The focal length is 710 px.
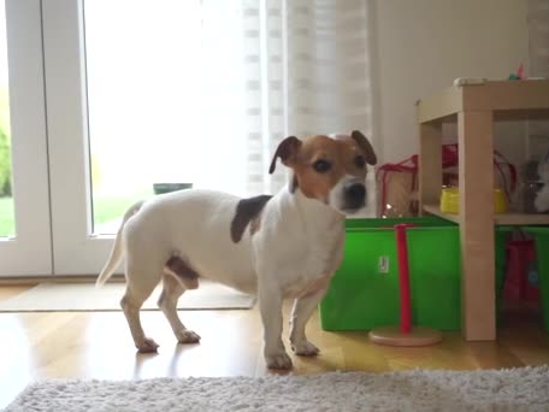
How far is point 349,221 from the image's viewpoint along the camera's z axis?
2168 millimetres

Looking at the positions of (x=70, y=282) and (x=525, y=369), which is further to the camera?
(x=70, y=282)

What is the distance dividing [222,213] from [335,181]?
0.32m

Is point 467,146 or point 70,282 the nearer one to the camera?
point 467,146

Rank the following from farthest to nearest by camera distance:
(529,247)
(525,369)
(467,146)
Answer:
1. (529,247)
2. (467,146)
3. (525,369)

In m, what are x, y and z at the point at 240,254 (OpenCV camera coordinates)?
(-0.08, 0.12, 1.69)

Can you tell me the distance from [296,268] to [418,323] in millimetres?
495

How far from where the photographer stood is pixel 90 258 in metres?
2.81

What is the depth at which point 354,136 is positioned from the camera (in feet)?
5.51

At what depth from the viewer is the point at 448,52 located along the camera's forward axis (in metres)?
2.59

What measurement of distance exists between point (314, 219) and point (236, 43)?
1.04 meters

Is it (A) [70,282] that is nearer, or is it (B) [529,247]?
(B) [529,247]

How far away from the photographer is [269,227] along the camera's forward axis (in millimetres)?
1625

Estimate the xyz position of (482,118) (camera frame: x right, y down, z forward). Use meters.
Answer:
(0.52, -0.22, 1.79)

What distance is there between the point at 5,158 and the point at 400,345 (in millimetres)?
1894

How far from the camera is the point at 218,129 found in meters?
2.47

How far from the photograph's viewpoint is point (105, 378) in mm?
1515

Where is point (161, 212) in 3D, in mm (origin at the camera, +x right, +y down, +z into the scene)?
(-282, 17, 1772)

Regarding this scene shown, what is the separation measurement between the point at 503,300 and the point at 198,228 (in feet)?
3.51

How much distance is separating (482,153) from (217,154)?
1.00 m

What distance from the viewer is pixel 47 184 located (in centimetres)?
279

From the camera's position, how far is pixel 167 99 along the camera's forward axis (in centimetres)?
283

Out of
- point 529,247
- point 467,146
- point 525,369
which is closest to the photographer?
point 525,369
